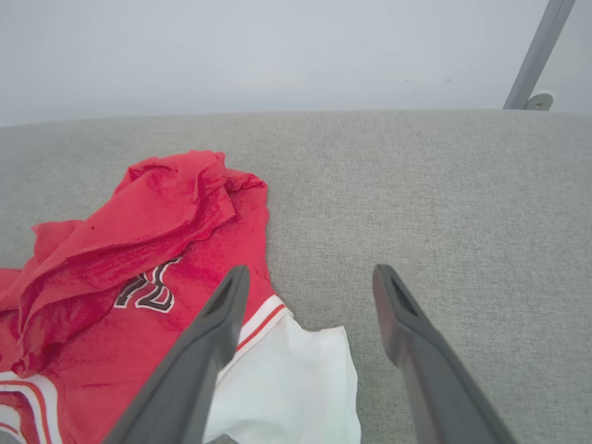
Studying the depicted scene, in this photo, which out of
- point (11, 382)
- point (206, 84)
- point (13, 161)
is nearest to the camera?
point (11, 382)

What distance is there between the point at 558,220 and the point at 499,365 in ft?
0.497

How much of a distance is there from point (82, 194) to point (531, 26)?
2.088 feet

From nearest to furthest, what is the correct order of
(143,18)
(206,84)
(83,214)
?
(83,214) → (143,18) → (206,84)

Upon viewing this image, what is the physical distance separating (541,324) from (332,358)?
155 millimetres

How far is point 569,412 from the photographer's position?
0.183m

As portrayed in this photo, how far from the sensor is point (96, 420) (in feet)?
0.629

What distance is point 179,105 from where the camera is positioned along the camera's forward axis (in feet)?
1.929

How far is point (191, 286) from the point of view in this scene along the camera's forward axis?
251 mm

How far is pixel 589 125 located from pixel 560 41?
249 mm

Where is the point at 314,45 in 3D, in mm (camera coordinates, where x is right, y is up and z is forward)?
(30, 277, 478)

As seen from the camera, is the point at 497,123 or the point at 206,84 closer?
the point at 497,123

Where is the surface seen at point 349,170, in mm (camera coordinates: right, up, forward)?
(57, 54, 320)

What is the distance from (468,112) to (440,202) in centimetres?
17.2

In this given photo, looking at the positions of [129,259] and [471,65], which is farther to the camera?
[471,65]

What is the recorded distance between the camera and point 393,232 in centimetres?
26.9

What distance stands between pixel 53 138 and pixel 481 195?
547 millimetres

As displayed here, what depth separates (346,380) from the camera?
0.193m

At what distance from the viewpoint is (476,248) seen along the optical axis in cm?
25.4

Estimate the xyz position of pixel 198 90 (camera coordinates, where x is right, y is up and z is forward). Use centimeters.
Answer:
(-17.6, 23.9, 55.9)

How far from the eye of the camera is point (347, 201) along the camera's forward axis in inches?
11.57

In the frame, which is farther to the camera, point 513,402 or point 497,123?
point 497,123

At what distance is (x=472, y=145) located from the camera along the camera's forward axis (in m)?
0.331
